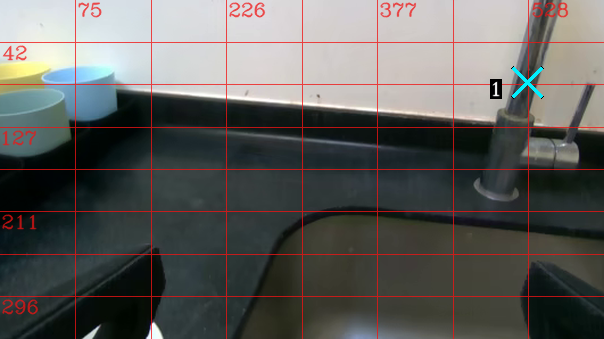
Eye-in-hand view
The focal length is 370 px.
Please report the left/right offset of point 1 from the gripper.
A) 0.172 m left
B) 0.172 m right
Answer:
B) 0.172 m right
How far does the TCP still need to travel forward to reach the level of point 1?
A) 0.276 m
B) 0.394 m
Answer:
A) 0.276 m
